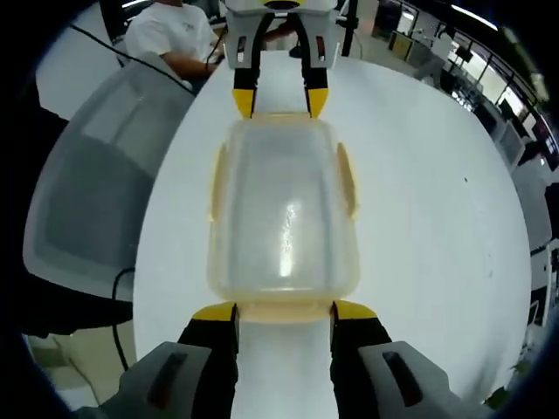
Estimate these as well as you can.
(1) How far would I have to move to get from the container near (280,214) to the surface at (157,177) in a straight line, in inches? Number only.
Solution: 8.2
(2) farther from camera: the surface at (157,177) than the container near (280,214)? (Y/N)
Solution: Y
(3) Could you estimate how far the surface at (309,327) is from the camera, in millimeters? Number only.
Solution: 166
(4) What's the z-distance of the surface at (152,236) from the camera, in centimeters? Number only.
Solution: 20.2
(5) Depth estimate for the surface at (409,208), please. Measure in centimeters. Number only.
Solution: 21.8
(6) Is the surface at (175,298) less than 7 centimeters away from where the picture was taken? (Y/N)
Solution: N
